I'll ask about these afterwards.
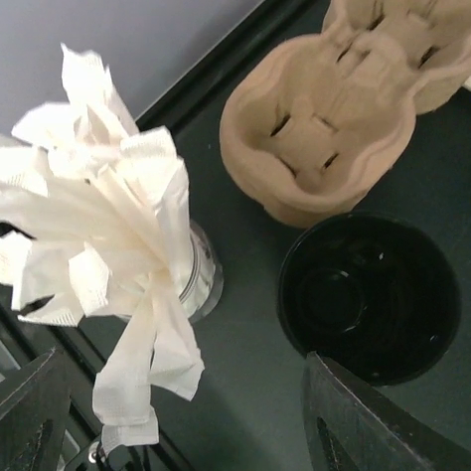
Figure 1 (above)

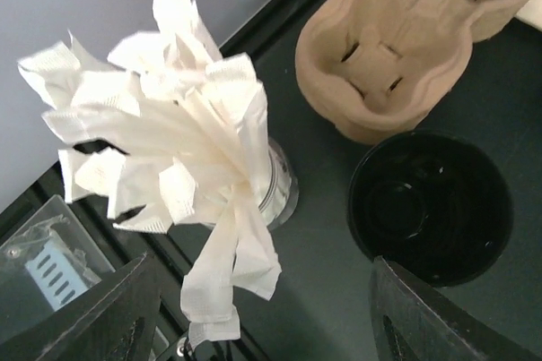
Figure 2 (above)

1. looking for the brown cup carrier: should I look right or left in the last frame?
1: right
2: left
1: right
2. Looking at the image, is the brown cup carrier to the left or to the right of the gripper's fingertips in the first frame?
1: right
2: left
1: right
